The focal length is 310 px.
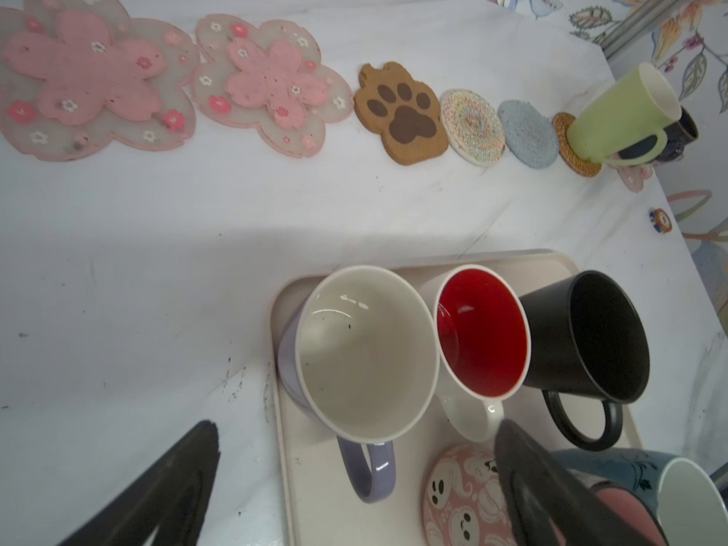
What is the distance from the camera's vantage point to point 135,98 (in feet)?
0.768

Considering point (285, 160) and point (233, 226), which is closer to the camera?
point (233, 226)

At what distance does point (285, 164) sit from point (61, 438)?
0.757ft

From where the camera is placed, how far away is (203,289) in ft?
0.727

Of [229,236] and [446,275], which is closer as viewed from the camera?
[446,275]

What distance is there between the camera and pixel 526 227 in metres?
0.388

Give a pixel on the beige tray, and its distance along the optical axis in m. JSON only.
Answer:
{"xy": [302, 497], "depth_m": 0.211}

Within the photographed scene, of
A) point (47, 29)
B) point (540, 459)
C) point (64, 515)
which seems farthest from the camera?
point (47, 29)

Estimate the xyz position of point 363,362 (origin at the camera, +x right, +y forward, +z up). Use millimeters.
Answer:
(-1, 252, -68)

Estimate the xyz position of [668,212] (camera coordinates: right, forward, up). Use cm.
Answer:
(55.1, 56.4, 10.3)

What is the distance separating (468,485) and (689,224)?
27.78 inches

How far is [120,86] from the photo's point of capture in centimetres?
23.2

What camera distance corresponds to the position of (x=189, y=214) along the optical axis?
23.1 centimetres

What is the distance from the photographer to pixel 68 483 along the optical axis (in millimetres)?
169

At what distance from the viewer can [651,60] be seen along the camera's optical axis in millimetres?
632

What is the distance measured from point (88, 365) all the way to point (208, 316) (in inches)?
2.76

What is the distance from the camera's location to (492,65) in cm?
45.7

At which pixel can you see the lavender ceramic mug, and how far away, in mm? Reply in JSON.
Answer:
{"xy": [364, 355], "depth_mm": 254}

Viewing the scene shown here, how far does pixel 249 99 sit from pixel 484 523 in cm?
34.9
